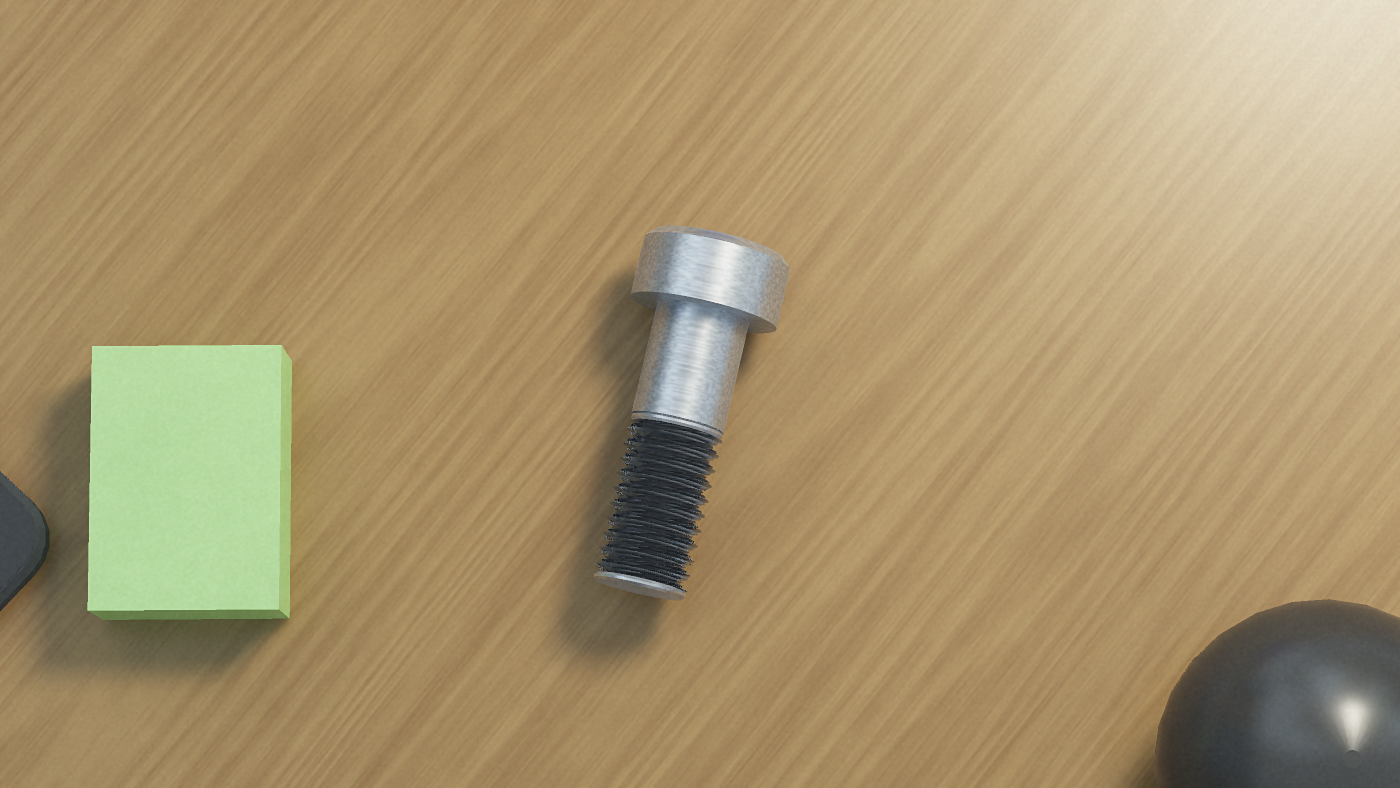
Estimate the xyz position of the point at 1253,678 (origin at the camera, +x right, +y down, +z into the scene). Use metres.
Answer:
(0.107, 0.055, 0.734)

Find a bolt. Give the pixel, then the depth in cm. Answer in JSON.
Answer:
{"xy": [684, 394], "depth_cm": 77.5}

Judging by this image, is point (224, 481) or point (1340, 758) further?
point (224, 481)

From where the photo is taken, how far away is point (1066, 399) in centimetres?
80.0

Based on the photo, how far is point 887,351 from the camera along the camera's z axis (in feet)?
2.630

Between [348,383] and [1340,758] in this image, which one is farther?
[348,383]

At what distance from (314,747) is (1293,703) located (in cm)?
20.3

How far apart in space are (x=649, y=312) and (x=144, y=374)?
10.6 centimetres

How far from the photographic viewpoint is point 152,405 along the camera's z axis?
77.9cm

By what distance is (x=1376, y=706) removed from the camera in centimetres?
72.6

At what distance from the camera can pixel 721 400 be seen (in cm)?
77.9

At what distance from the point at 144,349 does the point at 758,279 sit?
4.98 inches

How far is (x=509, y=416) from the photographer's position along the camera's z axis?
0.799m

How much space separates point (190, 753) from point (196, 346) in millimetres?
85

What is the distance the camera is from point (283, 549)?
782 mm

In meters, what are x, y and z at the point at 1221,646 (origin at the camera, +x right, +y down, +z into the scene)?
(0.102, 0.050, 0.748)

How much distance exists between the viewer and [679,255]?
0.775 metres
